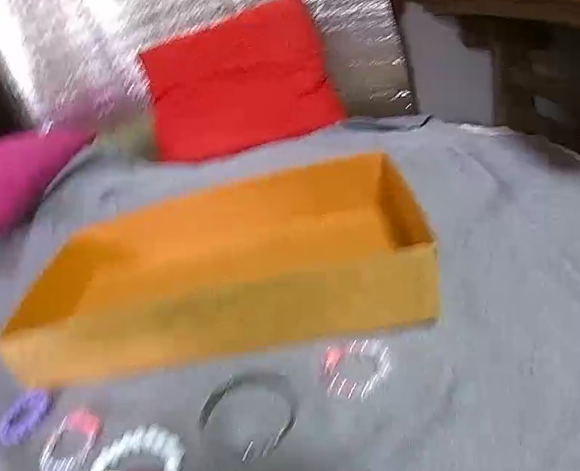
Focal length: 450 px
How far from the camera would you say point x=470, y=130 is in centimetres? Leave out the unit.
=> 65.8
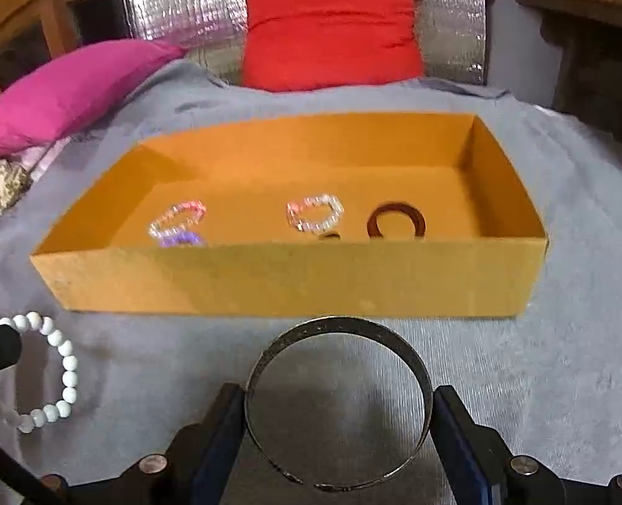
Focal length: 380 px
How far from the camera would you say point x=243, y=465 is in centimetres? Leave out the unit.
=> 16.4
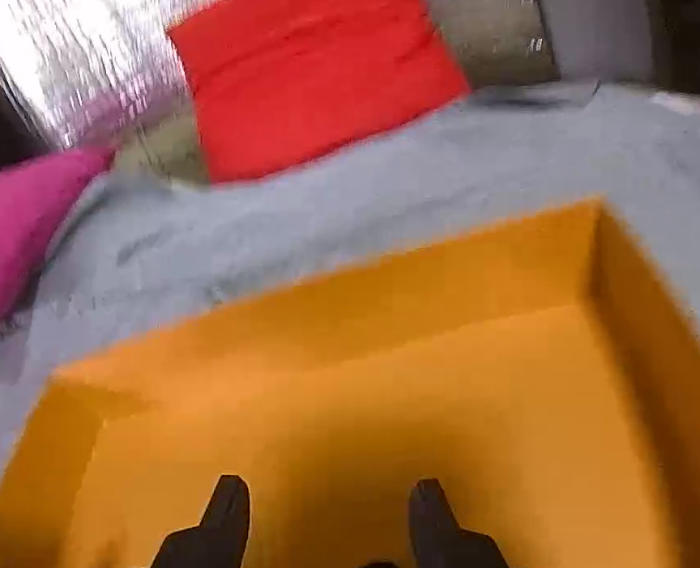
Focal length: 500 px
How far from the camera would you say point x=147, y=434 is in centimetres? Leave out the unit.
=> 30.8
